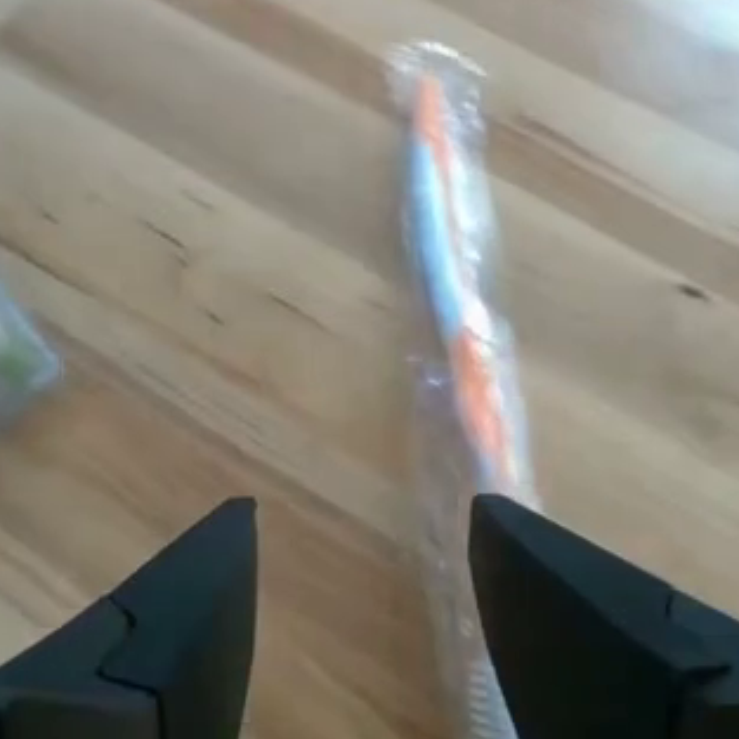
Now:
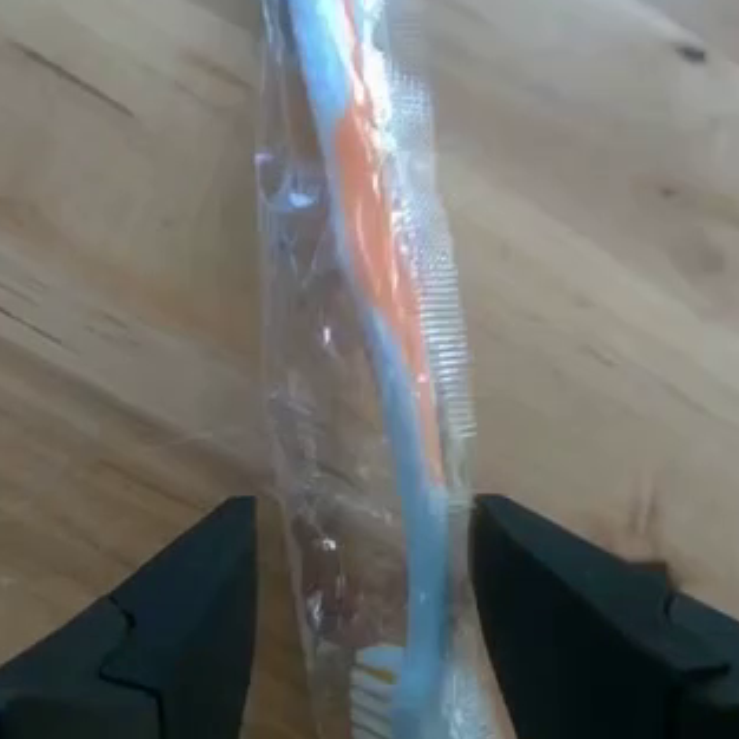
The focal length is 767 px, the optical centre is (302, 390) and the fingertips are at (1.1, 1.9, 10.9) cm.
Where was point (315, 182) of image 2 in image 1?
[443, 372]
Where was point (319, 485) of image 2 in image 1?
[445, 555]
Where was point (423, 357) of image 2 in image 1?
[510, 477]
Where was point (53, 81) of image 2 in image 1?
[291, 316]
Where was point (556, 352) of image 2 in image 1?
[600, 482]
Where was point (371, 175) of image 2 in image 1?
[477, 370]
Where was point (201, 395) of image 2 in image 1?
[373, 499]
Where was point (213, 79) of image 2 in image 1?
[383, 314]
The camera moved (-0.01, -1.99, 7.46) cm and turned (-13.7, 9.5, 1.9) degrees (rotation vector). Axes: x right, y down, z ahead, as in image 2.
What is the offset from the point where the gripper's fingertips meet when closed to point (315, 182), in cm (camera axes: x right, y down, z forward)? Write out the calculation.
Match in image 1: (443, 372)
Lens distortion: small
Without the rotation = (443, 372) rotated by (13.7, -9.5, -1.9) degrees = (313, 183)
Disparity in x = 313 − 315 = -2 px, too small to triangulate
Depth ≈ 11.2 cm
Right of the camera = (x − centre x) × depth / focal length = (315 − 302) × 11.2 / 767 = 0.2 cm
Down from the camera = (y − centre y) × depth / focal length = (182 − 390) × 11.2 / 767 = -3.0 cm
From the fingertips = (right, down, depth) − fingertips = (0.2, -3.0, 11.2) − (1.1, 1.9, 10.9) = (-0.9, -4.9, 0.3) cm
Between the fingers? no
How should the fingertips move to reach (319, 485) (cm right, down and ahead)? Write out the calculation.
Match in image 1: (445, 555)
Lens distortion: small
Without the rotation = (445, 555) rotated by (13.7, -9.5, -1.9) degrees = (316, 365)
Disparity in y = 365 − 485 = -120 px
Pixels from centre = 365 − 390 = -25 px
Depth = (focal length × move down − pixels from centre × move ahead) / disparity = (767 × (-1.99) − (-25) × 7.46) / (-120) = (-1526.33 − (-186.5)) / (-120) = -1339.83 / (-120) = 11.2 cm
Right of the camera = (x − centre x) × depth / focal length = (319 − 302) × 11.2 / 767 = 0.2 cm
Down from the camera = (y − centre y) × depth / focal length = (485 − 390) × 11.2 / 767 = 1.4 cm
From the fingertips = (right, down, depth) − fingertips = (0.2, 1.4, 11.2) − (1.1, 1.9, 10.9) = (-0.9, -0.5, 0.3) cm
Between the fingers? yes
